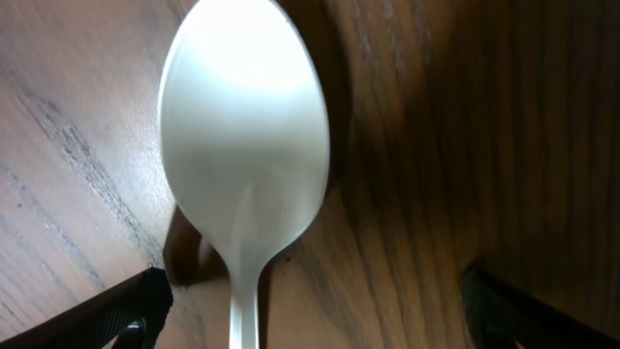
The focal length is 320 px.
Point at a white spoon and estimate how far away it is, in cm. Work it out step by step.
Position in the image: (244, 129)
Opposite edges: (166, 174), (326, 174)
Size in pixels = 326 - 166 = 160 px
True size: about 4.0 cm
Depth = focal length * true size / size in pixels = 320 * 4.0 / 160 = 8.0 cm
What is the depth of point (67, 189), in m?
0.088
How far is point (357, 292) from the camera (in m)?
0.100
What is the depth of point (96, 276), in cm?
10.1
